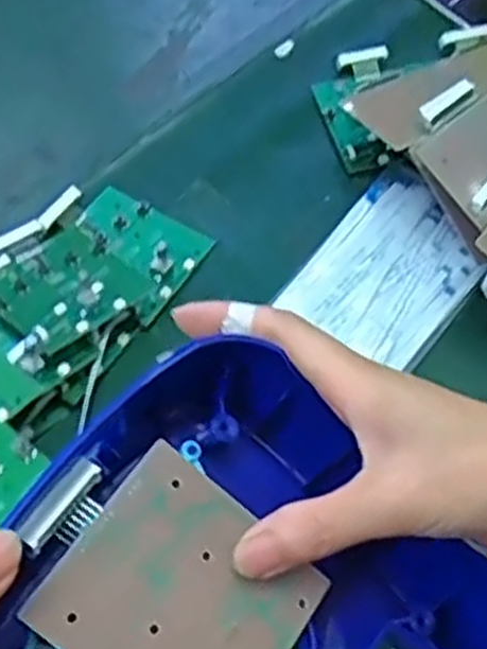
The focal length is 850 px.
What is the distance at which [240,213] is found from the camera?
54.7cm

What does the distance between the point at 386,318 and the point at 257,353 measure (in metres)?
0.206

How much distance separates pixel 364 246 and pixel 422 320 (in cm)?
6.4

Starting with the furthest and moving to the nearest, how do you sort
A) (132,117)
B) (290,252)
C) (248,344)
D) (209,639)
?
(132,117)
(290,252)
(248,344)
(209,639)

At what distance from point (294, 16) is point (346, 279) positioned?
0.838 feet

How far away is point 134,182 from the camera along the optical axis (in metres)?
0.555

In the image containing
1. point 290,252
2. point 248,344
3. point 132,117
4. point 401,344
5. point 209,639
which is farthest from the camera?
point 132,117

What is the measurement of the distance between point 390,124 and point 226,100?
0.133 metres

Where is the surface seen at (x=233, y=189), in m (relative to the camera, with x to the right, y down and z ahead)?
(-0.006, -0.085, 0.557)

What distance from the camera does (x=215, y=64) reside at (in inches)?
24.93

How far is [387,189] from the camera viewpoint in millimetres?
551

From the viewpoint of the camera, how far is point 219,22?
0.660 metres

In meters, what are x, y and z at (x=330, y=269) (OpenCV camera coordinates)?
(0.053, -0.032, 0.518)

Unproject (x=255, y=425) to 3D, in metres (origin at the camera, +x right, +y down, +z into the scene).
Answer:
(0.004, 0.039, 0.319)

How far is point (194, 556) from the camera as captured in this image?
27.6 centimetres

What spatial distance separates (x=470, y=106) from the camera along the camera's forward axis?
20.21 inches

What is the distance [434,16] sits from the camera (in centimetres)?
65.4

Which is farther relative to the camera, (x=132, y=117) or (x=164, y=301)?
(x=132, y=117)

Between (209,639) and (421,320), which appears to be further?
(421,320)

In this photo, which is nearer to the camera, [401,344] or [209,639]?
[209,639]

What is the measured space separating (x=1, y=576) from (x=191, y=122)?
0.411 m

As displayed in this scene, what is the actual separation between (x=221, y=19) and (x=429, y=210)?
0.780ft

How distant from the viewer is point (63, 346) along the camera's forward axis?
0.459m
